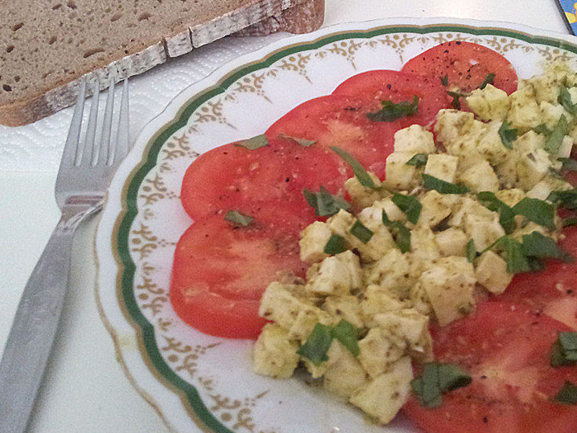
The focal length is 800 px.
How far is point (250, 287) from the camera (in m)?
0.279
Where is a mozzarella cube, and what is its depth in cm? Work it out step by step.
Location: (449, 288)
Endpoints: (447, 323), (451, 256)
Span in pixels = sqrt((451 - 447)^2 + (323 - 256)^2) = 67 px
True span: about 2.2 cm
Distance = focal length * true span / span in pixels = 800 * 2.2 / 67 = 26.3 cm
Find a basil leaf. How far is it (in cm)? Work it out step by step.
Location: (438, 383)
Endpoints: (414, 393), (465, 371)
Span in pixels = sqrt((465 - 414)^2 + (393 - 371)^2) = 56 px
True span: about 1.7 cm
Distance = focal length * true span / span in pixels = 800 * 1.7 / 56 = 24.3 cm
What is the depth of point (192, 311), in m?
0.267
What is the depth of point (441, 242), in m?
0.289
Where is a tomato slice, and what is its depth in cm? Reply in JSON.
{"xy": [502, 388], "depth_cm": 24.9}
